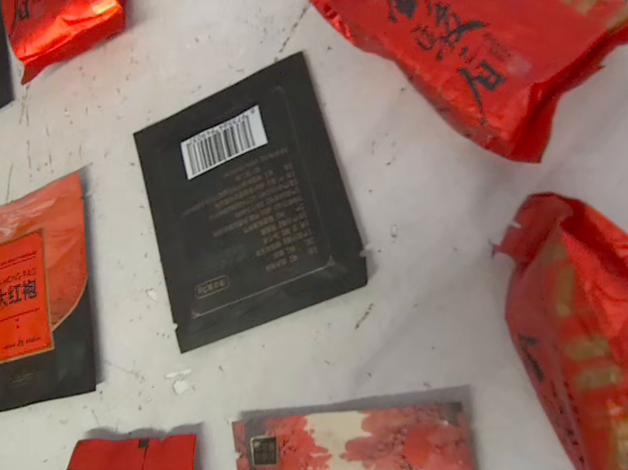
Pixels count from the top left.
Operator: If the photo is cropped starting at the upper edge, would the black pictured sachet located at column 260, row 239 be removed before the red sachet located at column 497, row 24?
A) yes
B) no
Robot: B
Operator: Were the red sachet located at column 497, row 24 exchanged with an item placed at the very middle of the picture, in which direction, right or left, would the item be carried?
A) left
B) right
Robot: B
Operator: The red sachet located at column 497, row 24 never gets reached by a sideways scan starting at the image centre if the scan goes which way, left or right?
A) right
B) left
Robot: B
Operator: Rotate this image 180 degrees: would the black pictured sachet located at column 260, row 239 then appear lower than the red sachet located at column 497, row 24?
A) no
B) yes
Robot: A
